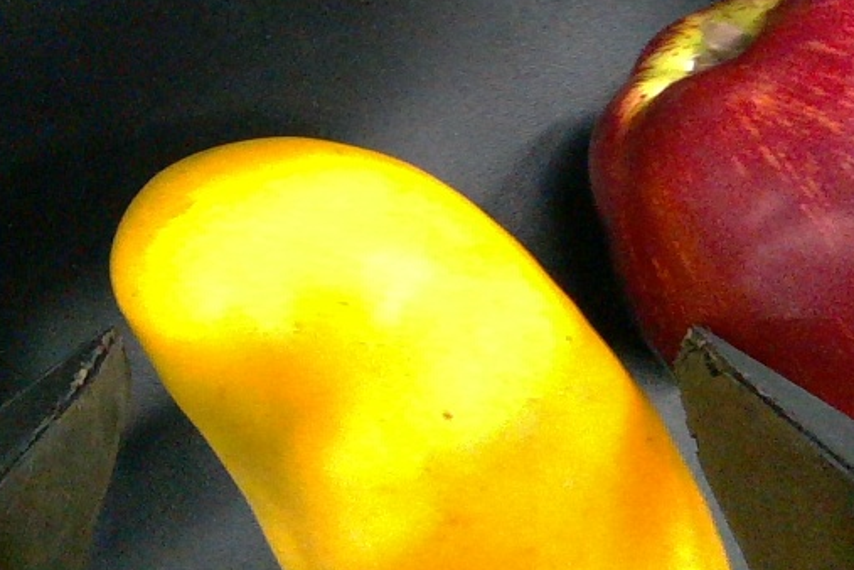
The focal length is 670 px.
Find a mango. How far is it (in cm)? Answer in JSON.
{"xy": [384, 405], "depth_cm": 9.1}
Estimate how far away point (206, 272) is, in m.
0.098
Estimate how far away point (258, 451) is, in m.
0.096
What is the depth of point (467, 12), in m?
0.164
